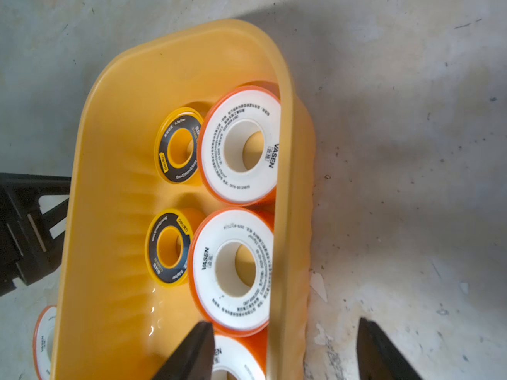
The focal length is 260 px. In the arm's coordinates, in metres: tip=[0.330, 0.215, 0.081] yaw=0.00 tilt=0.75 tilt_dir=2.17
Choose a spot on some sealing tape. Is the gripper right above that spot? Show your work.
Sealing tape: at (246, 113)
Where the gripper would land: (288, 327)
Error right in the image ~ -0.043 m
Error up in the image ~ 0.102 m
Image right, in the arm's axes = (cos(yaw), sin(yaw)) = (cos(0.00), sin(0.00)) = (1.000, 0.000)
Image up, in the arm's axes = (-sin(yaw), cos(yaw)) = (0.000, 1.000)
Move = error right * image right + error up * image up = -0.043 * (1.000, 0.000) + 0.102 * (0.000, 1.000) = (-0.043, 0.102) m
New position = tip + move = (0.330, 0.215) + (-0.043, 0.102) = (0.287, 0.317) m
Distance to move = sqrt((-0.043)**2 + 0.102**2) = 0.111 m
Lined up (within 0.02 m)? 0.111 >= 0.02, so no
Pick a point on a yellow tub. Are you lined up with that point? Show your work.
Yellow tub: at (125, 320)
Where the gripper would land: (288, 327)
Error right in the image ~ -0.151 m
Error up in the image ~ -0.029 m, after correcting for the viewing angle (in raw pixels, the point is above the landing spot)
Image right, in the arm's axes = (cos(yaw), sin(yaw)) = (cos(0.00), sin(0.00)) = (1.000, 0.000)
Image up, in the arm's axes = (-sin(yaw), cos(yaw)) = (0.000, 1.000)
Move = error right * image right + error up * image up = -0.151 * (1.000, 0.000) + (-0.029) * (0.000, 1.000) = (-0.151, -0.029) m
New position = tip + move = (0.330, 0.215) + (-0.151, -0.029) = (0.179, 0.186) m
Distance to move = sqrt((-0.151)**2 + (-0.029)**2) = 0.154 m
Lined up (within 0.02 m)? 0.154 >= 0.02, so no
